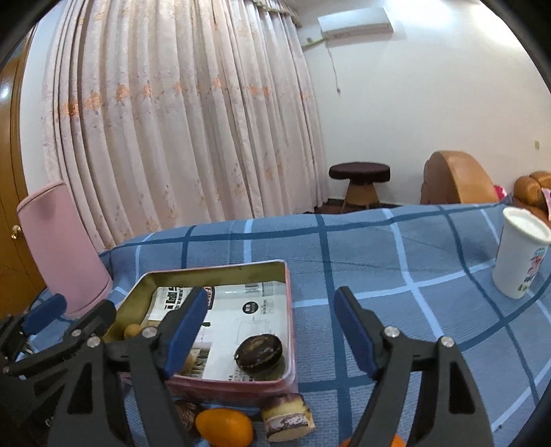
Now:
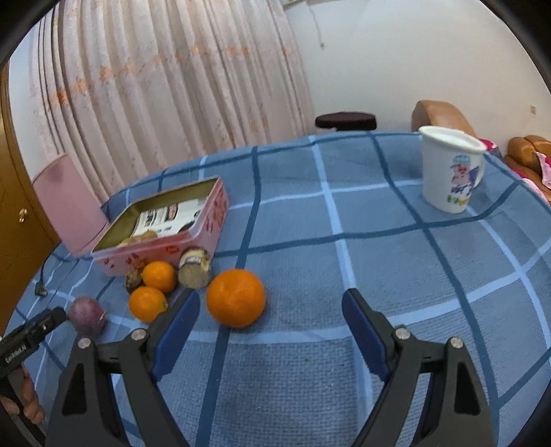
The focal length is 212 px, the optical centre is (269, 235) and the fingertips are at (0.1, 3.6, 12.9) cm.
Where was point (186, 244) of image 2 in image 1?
[274, 393]
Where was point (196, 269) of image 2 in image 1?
[300, 430]
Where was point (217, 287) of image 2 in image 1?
out of view
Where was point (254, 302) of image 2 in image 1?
out of view
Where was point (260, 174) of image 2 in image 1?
[331, 257]
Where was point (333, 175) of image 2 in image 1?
[414, 263]
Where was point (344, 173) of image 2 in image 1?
[425, 260]
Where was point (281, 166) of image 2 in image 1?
[358, 249]
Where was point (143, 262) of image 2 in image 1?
[185, 393]
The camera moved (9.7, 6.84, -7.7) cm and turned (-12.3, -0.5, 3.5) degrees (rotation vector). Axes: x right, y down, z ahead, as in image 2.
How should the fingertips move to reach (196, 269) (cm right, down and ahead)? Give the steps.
Same point in image 1: (300, 430)
Lens distortion: too large to triangulate
Estimated depth ≈ 19.2 cm
Right of the camera ≈ -6.9 cm
Down from the camera ≈ 3.3 cm
From the fingertips = (right, down, depth) − fingertips = (-6.9, 3.3, 19.2) − (0.1, 3.6, 12.9) = (-7.0, -0.3, 6.3) cm
Would closing now pinch that exact spot? no
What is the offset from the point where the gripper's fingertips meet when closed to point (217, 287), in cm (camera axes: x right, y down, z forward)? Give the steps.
Same point in image 1: out of view, so can't triangulate
Estimated depth ≈ 15.4 cm
Right of the camera ≈ -4.0 cm
Down from the camera ≈ 4.0 cm
From the fingertips = (right, down, depth) − fingertips = (-4.0, 4.0, 15.4) − (0.1, 3.6, 12.9) = (-4.1, 0.4, 2.5) cm
Would closing now pinch that exact spot? no
